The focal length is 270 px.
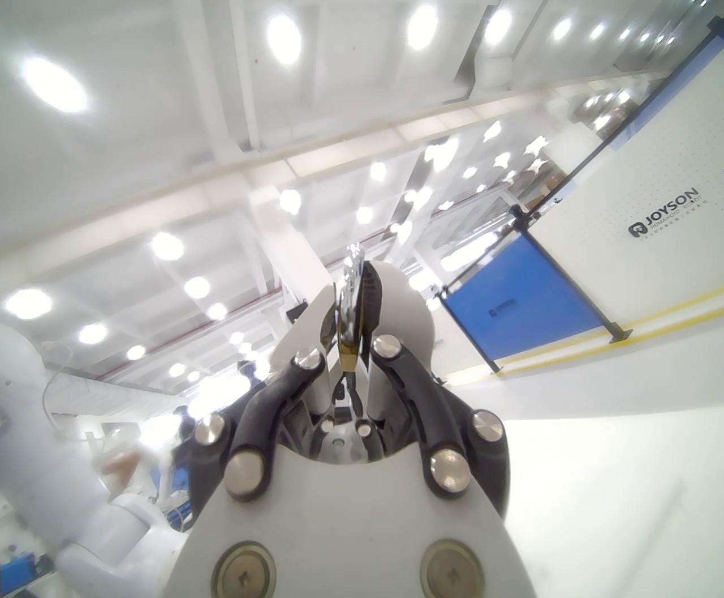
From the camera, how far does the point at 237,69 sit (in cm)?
247.7

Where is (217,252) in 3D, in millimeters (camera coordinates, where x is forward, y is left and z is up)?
(3841, 1926, 504)

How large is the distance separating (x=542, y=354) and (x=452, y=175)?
3.411 meters

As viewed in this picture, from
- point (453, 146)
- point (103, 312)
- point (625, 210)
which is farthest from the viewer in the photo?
point (453, 146)

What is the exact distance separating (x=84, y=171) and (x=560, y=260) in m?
4.237

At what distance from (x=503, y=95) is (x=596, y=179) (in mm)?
3685

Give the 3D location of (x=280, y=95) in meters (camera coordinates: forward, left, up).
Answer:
(2.857, 0.776, 2.061)

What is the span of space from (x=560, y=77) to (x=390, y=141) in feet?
12.729

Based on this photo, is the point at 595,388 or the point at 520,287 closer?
the point at 595,388

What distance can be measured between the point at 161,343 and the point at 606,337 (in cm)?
624.0

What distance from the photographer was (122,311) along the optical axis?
149.36 inches

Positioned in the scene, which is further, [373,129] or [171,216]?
[373,129]

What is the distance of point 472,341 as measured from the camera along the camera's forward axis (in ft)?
10.624

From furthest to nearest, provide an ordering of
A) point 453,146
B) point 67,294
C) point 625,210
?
point 453,146 → point 67,294 → point 625,210

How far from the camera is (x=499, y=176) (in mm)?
5707

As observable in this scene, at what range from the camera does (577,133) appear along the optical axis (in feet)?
14.563

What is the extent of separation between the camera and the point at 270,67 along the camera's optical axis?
258.3 cm

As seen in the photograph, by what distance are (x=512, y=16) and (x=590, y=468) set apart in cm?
500.7

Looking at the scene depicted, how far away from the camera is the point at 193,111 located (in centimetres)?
254.5

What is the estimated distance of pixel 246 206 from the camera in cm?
313.3

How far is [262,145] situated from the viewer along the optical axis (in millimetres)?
3222

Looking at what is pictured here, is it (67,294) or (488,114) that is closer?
(67,294)

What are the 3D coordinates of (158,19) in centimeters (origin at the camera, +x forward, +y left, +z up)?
(186.1, 146.9, 202.9)
